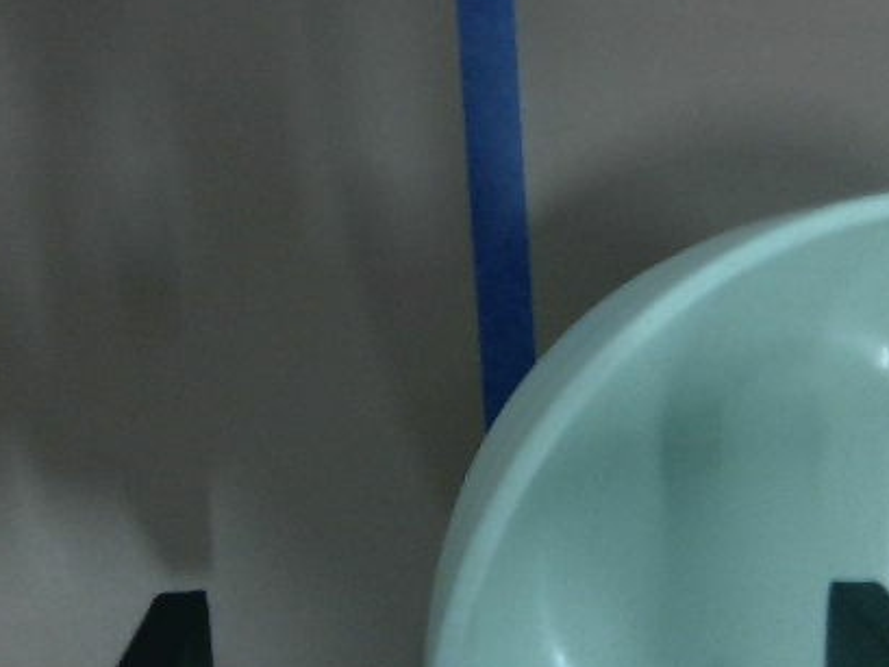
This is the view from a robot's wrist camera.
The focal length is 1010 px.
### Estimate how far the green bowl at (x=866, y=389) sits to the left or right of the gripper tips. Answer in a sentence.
With respect to the gripper tips, the lateral displacement of the green bowl is 63 millimeters right.

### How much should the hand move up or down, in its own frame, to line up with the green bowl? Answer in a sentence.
In the gripper frame, the green bowl's up/down displacement from the approach line is 31 millimeters up.

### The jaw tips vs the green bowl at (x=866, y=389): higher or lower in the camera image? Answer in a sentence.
The jaw tips are lower in the camera image.

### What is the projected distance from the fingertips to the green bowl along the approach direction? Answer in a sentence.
Projected onto the approach axis, the distance from the fingertips to the green bowl comes to 19 millimeters.

